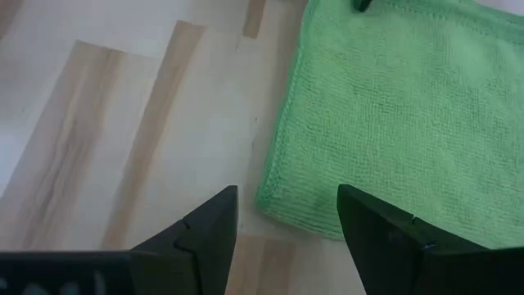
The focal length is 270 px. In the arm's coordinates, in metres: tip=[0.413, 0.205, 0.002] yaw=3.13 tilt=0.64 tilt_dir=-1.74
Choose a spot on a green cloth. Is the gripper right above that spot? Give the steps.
Green cloth: pixel (401, 121)
Going straight down, the gripper lands at: (283, 196)
Error right in the picture ≈ 0.065 m
Error up in the picture ≈ 0.041 m
Picture right, in the arm's axes = (cos(yaw), sin(yaw)) = (cos(3.13), sin(3.13)) = (-1.000, 0.012)
Picture up, in the arm's axes = (-sin(yaw), cos(yaw)) = (-0.012, -1.000)
Move = error right × picture right + error up × picture up = 0.065 × (-1.000, 0.012) + 0.041 × (-0.012, -1.000) = (-0.065, -0.040) m
New position = tip + move = (0.413, 0.205) + (-0.065, -0.040) = (0.348, 0.165) m
Distance to move = √((-0.065)² + (-0.040)²) = 0.076 m
Lined up (within 0.02 m)? 0.076 ≥ 0.02, so no
